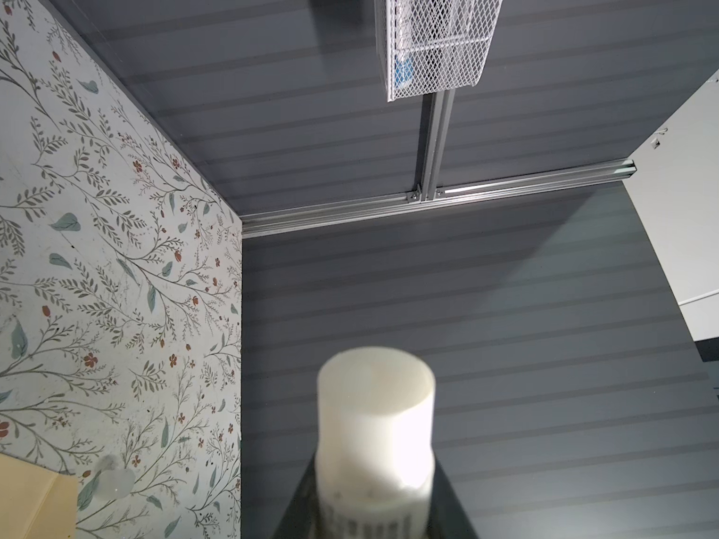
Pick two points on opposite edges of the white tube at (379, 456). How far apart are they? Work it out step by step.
Physical size ≈ 2.4 cm
Edge pixels: (316, 456), (433, 456)
Size in pixels = 433 - 316 = 117 px
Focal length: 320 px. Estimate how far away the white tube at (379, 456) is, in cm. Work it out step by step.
Distance from the camera = focal length * physical size / size in pixels = 320 * 2.4 / 117 = 6.6 cm
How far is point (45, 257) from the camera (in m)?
0.299
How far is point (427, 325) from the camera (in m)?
0.695
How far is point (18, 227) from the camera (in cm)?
28.1
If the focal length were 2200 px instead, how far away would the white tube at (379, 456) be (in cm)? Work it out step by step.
Distance from the camera = focal length * physical size / size in pixels = 2200 * 2.4 / 117 = 45.1 cm
